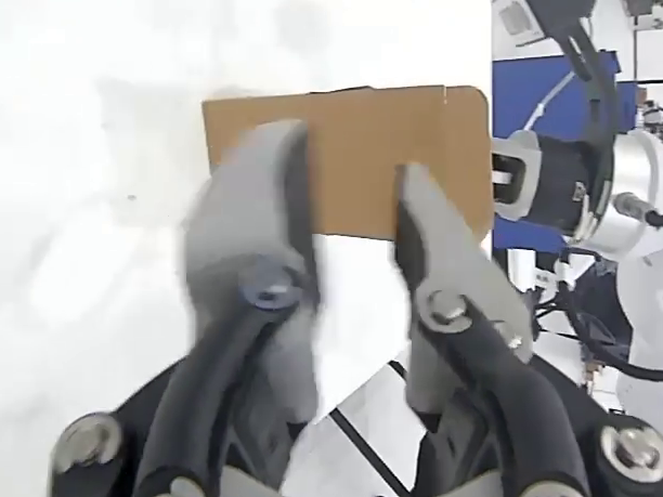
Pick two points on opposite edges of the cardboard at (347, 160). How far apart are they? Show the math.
True span: about 7.9 cm
Edges: (347, 90), (347, 235)
Apparent span = 235 - 90 = 145 px
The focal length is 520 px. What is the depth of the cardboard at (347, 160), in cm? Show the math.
Depth = focal length * true span / apparent span = 520 * 7.9 / 145 = 28.3 cm
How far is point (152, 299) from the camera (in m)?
0.293
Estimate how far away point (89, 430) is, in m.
0.071
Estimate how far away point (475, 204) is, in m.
0.269
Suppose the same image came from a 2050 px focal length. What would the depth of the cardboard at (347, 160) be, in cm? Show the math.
Depth = focal length * true span / apparent span = 2050 * 7.9 / 145 = 111.7 cm
